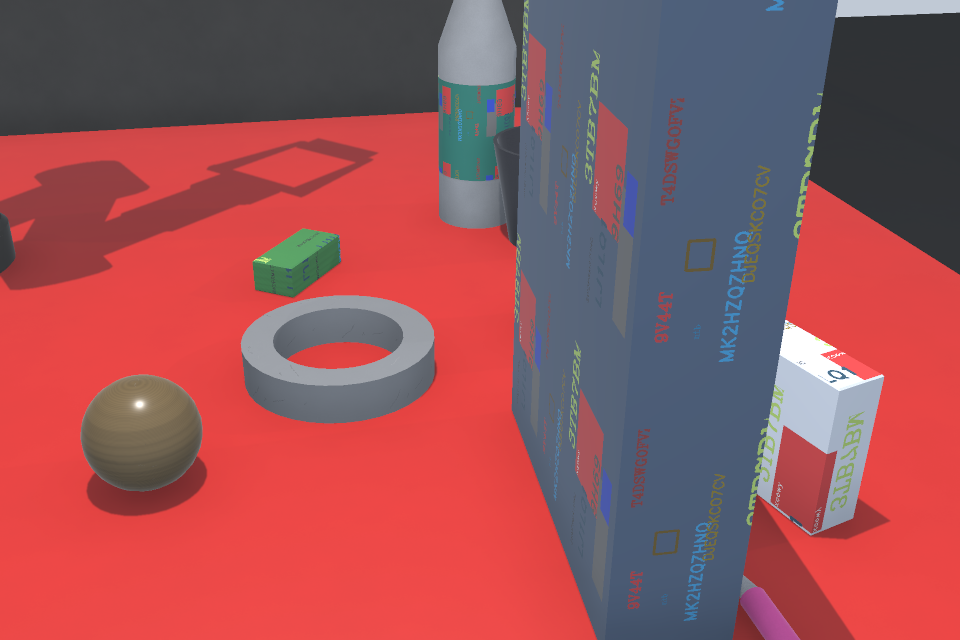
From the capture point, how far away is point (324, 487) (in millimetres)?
512

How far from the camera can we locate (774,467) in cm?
49.5

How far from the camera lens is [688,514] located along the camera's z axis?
38.7 centimetres

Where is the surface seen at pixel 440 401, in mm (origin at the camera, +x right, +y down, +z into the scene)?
(-23, 47, 586)

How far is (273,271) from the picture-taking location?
0.70 m

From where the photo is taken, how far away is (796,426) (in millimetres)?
475

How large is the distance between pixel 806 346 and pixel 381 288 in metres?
0.33

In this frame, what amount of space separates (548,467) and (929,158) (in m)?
3.25

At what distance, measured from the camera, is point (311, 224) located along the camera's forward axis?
0.82 metres

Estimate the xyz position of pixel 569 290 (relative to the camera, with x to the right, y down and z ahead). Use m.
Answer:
(0.037, -0.012, 0.428)

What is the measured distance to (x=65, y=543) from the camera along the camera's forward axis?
0.47m

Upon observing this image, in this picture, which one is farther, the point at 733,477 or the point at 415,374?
the point at 415,374

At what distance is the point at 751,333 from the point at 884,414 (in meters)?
0.27

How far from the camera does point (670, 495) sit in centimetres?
38.1

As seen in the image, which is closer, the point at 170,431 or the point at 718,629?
the point at 718,629

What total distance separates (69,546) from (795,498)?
33.8 centimetres

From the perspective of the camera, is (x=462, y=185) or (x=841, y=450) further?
(x=462, y=185)

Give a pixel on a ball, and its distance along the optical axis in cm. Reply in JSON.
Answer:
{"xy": [141, 433], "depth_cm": 47.6}
